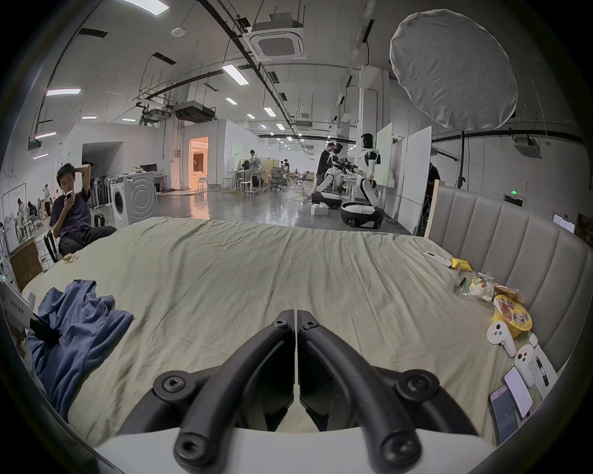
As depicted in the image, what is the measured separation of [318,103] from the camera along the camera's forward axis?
595.7 centimetres

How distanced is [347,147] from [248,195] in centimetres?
428.9

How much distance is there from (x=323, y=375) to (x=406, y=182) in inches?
137.38

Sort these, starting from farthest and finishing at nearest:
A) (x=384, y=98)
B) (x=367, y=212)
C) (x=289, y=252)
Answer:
(x=384, y=98) → (x=367, y=212) → (x=289, y=252)

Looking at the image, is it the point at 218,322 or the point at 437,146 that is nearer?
the point at 218,322

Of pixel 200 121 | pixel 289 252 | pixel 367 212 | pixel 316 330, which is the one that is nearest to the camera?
pixel 316 330

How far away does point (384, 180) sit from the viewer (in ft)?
10.52

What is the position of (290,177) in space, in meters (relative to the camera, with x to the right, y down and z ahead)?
(-0.243, -2.278, 6.431)

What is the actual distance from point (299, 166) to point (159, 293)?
667.9cm

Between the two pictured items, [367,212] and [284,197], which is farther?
[284,197]

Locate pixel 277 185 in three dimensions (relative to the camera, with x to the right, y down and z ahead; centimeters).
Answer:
(-69.0, -187.6, 615.4)

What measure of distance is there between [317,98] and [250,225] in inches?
293.22

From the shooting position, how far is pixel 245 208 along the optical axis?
3.76 metres

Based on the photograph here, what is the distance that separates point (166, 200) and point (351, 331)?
19.855 ft

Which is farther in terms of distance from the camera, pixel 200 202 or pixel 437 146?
pixel 437 146

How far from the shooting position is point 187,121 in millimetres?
5271

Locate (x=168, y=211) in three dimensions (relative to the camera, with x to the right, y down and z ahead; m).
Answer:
(-2.991, -0.603, 3.366)

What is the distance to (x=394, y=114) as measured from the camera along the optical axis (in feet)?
15.67

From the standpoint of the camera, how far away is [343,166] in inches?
98.29

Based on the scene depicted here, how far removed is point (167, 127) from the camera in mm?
4856

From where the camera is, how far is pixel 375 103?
14.115 feet

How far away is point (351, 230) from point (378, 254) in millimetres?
1947

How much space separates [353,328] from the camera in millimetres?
330
